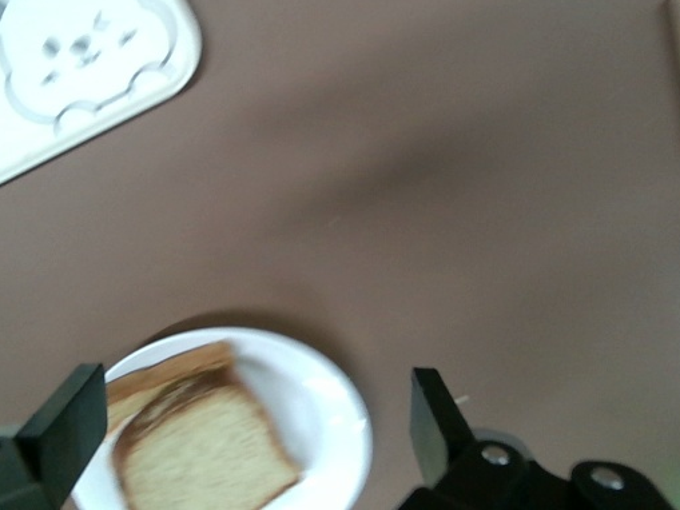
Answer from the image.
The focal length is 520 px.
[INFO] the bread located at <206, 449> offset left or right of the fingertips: Left: 0.049m.
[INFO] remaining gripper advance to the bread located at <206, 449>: 0.169m.
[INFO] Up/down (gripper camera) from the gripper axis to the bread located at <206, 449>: Down.
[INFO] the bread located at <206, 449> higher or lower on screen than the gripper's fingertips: Lower.
